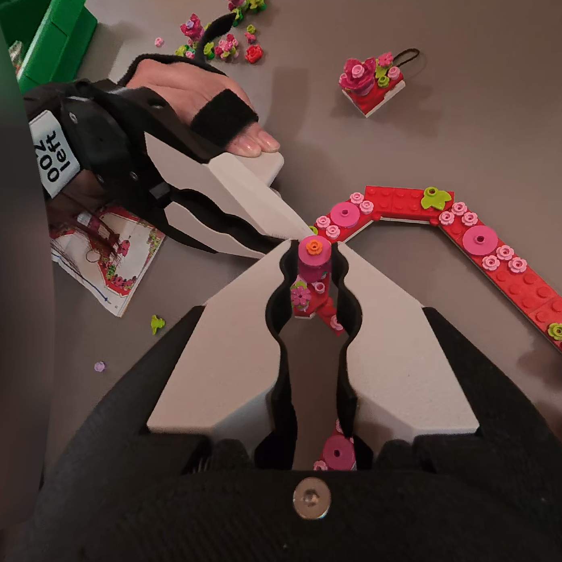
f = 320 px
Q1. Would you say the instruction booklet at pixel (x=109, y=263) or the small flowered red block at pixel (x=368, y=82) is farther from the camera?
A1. instruction booklet

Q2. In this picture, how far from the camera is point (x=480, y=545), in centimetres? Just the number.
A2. 4.3

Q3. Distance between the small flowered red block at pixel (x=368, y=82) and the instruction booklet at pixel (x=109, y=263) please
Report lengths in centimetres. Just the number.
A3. 26.4

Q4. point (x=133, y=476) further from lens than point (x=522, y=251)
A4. nope

